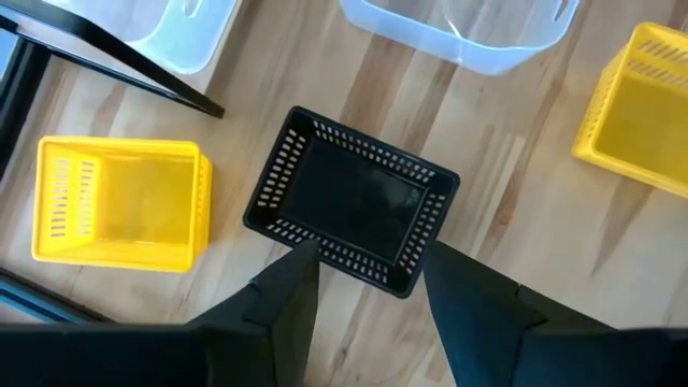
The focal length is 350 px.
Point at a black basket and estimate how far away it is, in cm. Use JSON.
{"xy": [349, 194], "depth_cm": 35.3}
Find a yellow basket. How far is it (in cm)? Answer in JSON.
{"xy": [123, 209], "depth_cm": 37.0}
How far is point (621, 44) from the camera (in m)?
0.33
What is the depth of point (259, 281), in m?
0.07
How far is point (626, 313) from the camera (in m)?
0.34
